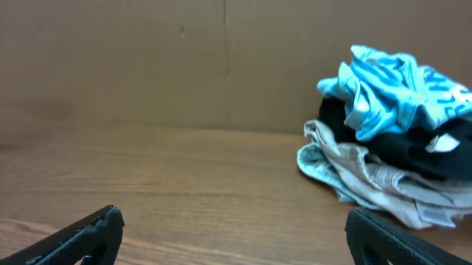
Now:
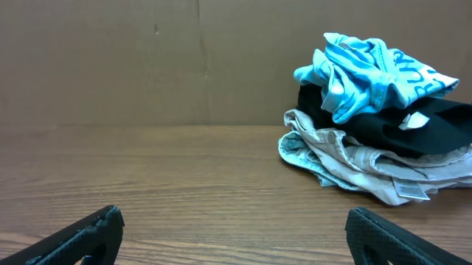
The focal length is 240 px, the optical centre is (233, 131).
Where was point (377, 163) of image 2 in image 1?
[399, 183]
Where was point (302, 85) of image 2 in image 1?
[325, 98]
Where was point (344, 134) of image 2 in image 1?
[366, 151]
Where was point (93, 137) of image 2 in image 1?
[116, 135]
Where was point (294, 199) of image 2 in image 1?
[311, 212]
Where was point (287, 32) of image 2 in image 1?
[313, 43]
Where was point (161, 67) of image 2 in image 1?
[185, 71]
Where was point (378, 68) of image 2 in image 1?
[407, 86]
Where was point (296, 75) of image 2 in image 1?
[319, 87]
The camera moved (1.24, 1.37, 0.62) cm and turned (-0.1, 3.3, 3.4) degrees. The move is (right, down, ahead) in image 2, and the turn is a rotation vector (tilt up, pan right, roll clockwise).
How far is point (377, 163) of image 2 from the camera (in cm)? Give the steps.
Same point in image 1: (399, 183)
Lens distortion: small
With the camera's turn undone = (399, 183) rotated by (0.1, -3.3, -3.4) degrees = (382, 171)
Shift in y = 171 - 163 = 8 px, too small to triangulate
Depth ≈ 32.8 cm
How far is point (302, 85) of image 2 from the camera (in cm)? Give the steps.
Same point in image 1: (325, 98)
Lens distortion: small
With the camera's turn undone = (325, 98) rotated by (0.1, -3.3, -3.4) degrees = (307, 93)
Shift in y = 93 - 85 = 8 px, too small to triangulate
Depth ≈ 46.9 cm
